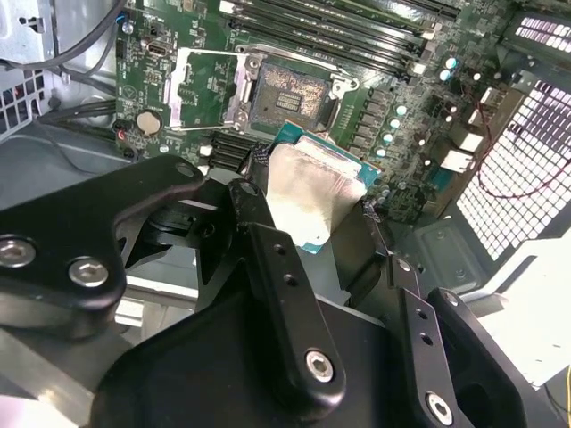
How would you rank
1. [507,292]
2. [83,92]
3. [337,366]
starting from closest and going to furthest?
[337,366], [507,292], [83,92]

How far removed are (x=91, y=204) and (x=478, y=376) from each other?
0.103 meters

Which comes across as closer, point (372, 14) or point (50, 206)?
point (50, 206)

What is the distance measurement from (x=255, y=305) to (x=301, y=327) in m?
0.013

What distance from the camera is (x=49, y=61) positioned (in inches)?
8.59

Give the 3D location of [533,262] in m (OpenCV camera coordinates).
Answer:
(0.157, 0.032, 0.220)

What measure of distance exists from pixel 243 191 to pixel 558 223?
0.193 metres

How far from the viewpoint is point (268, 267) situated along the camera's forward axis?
0.257 ft

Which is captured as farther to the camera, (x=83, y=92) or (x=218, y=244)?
(x=83, y=92)

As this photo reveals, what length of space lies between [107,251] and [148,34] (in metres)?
0.261

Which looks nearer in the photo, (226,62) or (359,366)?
(359,366)

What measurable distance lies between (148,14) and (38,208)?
0.252 meters

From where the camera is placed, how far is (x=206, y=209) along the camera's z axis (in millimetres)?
104

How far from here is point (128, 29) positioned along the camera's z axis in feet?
0.878

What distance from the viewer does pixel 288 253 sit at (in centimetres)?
8.7

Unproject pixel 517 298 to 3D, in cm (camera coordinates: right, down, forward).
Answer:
(15.9, 5.8, 23.8)

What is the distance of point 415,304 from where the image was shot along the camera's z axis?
9.5 cm

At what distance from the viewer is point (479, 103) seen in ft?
0.914

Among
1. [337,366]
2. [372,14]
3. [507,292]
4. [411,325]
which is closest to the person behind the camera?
[337,366]

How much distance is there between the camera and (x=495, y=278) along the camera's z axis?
23.1cm

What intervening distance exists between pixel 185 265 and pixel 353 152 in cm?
17.6

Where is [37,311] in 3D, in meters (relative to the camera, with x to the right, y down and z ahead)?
(-0.038, 0.015, 0.054)

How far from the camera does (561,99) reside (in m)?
0.226
